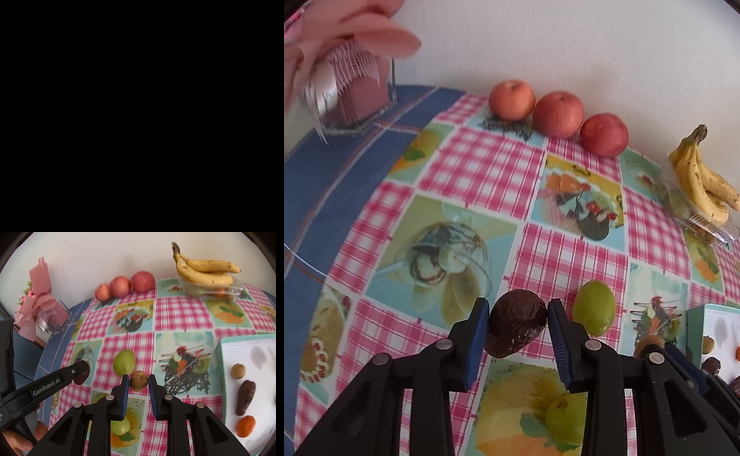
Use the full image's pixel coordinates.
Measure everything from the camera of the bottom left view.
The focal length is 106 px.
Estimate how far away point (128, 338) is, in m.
0.224
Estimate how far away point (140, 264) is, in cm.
28.2
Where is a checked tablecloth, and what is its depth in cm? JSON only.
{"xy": [182, 313], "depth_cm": 20.4}
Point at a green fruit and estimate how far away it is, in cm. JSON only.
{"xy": [124, 362], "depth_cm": 16.7}
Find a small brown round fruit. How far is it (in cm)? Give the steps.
Position in the image: (139, 380)
Opposite edges: (138, 370), (138, 391)
Size in pixels = 391 - 370 = 21 px
Real size ≈ 2.6 cm
Distance = focal length × real size / size in pixels = 106 × 2.6 / 21 = 13.1 cm
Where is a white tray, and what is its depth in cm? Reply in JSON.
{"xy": [220, 352], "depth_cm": 12.5}
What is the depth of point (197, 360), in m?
0.157
